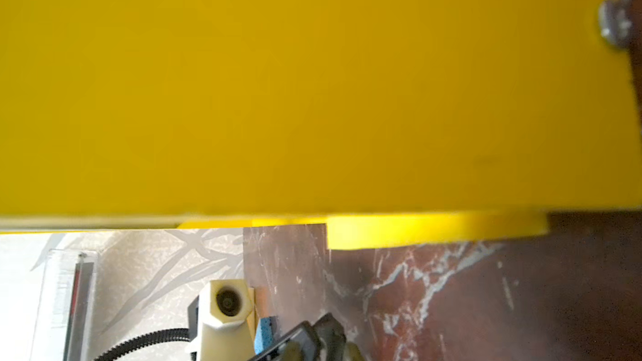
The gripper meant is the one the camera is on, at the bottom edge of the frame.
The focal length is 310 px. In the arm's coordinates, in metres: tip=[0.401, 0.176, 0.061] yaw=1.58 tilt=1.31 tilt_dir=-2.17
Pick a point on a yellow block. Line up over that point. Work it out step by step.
Yellow block: at (148, 66)
Where the gripper would land: (455, 334)
Gap right in the picture ≈ 0.060 m, after correcting for the viewing angle (in raw pixels, the point is left of the landing spot)
Gap up in the picture ≈ 0.053 m
Picture right, in the arm's axes = (cos(yaw), sin(yaw)) = (cos(1.58), sin(1.58)) = (-0.009, 1.000)
Picture up, in the arm's axes = (-sin(yaw), cos(yaw)) = (-1.000, -0.009)
Move = gap right · picture right + gap up · picture up = 0.060 · (-0.009, 1.000) + 0.053 · (-1.000, -0.009) = (-0.054, 0.060) m
Target = tip + move = (0.401, 0.176) + (-0.054, 0.060) = (0.347, 0.236) m
Length of the move = √((-0.054)² + 0.060²) = 0.081 m
Lined up before the move (within 0.02 m)? 0.081 ≥ 0.02, so no
